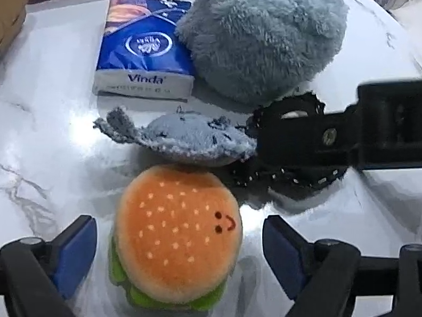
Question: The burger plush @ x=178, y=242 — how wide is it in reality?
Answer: 0.046 m

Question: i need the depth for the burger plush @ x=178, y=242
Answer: 0.129 m

